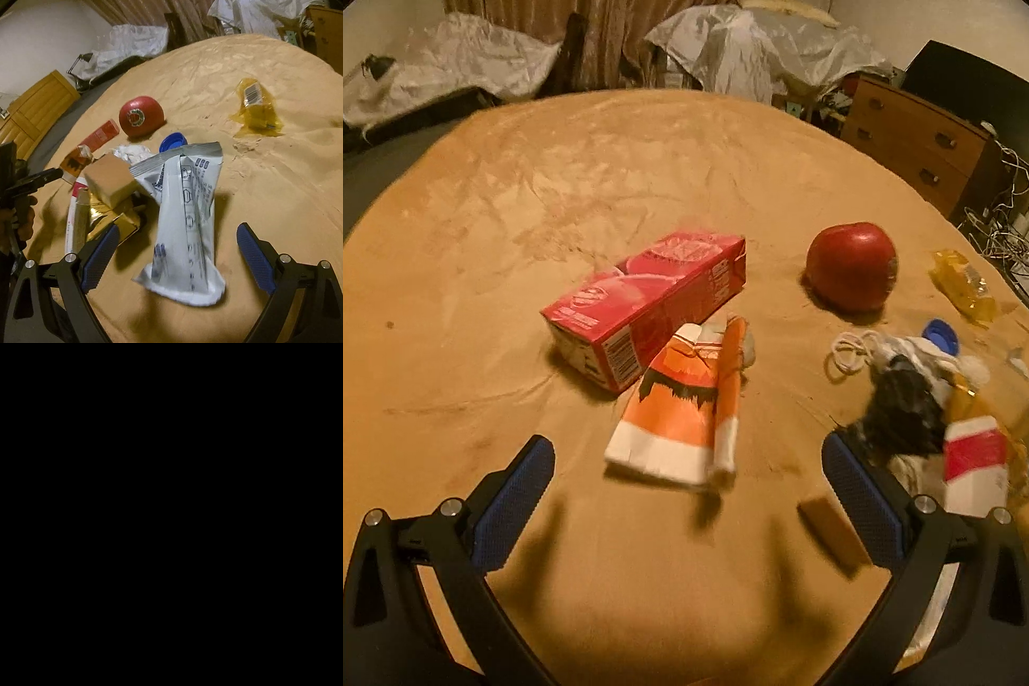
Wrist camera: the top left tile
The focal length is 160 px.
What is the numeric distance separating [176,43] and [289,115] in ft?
6.935

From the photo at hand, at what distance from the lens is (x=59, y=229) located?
0.780 ft

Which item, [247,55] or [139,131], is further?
[247,55]

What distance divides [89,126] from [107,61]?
151.7 cm

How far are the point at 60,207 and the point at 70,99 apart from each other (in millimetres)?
1712

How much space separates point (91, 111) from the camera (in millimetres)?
697

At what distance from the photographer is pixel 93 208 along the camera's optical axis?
0.475 feet

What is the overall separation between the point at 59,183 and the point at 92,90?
4.634 ft

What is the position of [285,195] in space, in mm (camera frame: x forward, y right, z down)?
(125, 108, 22)

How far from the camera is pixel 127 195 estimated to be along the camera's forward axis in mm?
143

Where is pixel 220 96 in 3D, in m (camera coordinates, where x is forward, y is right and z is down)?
(0.273, 0.090, -0.142)

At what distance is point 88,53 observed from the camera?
4.188 ft

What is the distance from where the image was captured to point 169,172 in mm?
119

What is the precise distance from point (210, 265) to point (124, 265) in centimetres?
10.0

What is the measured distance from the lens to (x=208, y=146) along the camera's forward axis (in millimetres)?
123

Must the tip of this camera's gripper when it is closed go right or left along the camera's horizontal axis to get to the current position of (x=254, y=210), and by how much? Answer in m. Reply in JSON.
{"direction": "right", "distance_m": 0.070}

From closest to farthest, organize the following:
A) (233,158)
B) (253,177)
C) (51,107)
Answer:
(253,177), (233,158), (51,107)

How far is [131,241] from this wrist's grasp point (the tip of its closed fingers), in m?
0.072

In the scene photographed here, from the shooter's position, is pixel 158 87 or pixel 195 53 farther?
pixel 195 53

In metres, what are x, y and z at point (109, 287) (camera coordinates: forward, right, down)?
(0.139, -0.073, 0.131)

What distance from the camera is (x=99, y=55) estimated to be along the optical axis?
148.3 centimetres

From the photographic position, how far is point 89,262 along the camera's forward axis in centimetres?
6.9

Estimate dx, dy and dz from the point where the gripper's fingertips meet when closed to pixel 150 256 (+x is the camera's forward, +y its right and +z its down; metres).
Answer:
(0.018, -0.027, 0.043)

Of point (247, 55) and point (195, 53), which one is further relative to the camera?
point (195, 53)

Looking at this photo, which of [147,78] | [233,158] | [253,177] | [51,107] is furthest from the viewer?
[51,107]

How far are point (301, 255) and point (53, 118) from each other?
186.3cm

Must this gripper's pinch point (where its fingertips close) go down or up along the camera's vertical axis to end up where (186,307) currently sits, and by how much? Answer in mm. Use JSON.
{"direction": "down", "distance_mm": 75}
